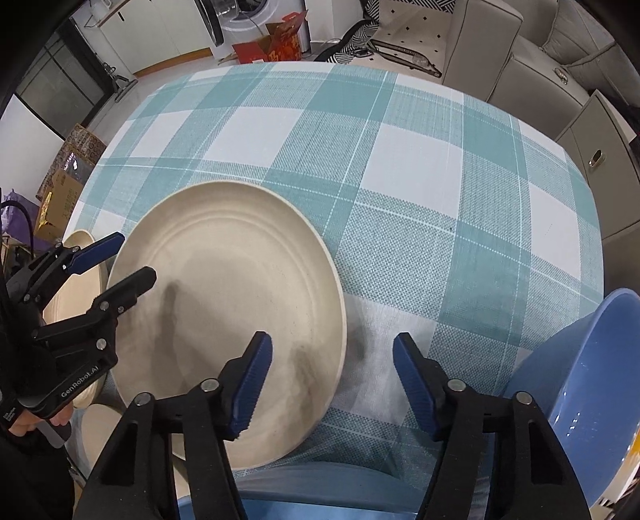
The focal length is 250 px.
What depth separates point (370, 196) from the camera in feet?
0.55

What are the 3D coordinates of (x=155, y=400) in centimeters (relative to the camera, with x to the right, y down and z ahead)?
(-6.4, 4.5, 6.3)

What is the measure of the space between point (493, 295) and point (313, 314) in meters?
0.13

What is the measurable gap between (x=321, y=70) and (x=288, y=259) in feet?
0.76

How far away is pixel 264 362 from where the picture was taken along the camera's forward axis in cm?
10.0

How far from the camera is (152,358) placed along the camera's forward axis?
0.15 m

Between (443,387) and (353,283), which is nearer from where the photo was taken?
(443,387)

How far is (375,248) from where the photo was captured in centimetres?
16.0

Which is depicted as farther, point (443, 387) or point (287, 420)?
point (287, 420)

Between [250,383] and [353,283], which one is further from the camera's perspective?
[353,283]

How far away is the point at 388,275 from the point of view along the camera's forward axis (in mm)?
155

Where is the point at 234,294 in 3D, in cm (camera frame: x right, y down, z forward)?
(-6.7, 1.2, 16.0)

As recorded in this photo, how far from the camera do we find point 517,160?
168mm

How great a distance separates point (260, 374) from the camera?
9.4 centimetres

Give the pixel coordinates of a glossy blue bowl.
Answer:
[593,383]

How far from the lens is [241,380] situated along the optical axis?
0.08 metres

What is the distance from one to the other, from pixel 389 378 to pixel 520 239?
5.88 inches

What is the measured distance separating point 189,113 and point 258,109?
0.10 metres
